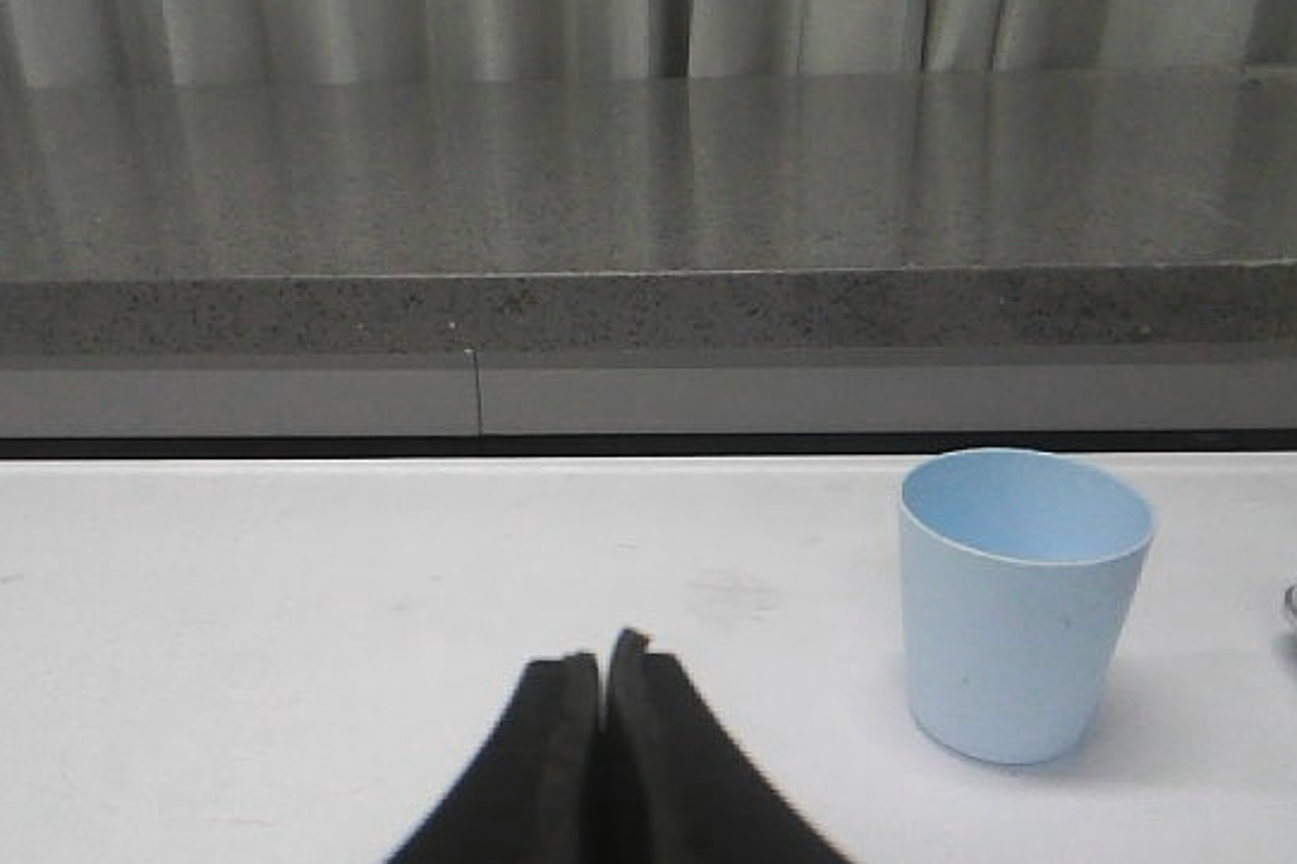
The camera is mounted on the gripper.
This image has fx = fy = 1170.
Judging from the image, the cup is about 4 in long.
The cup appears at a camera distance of 14 in.
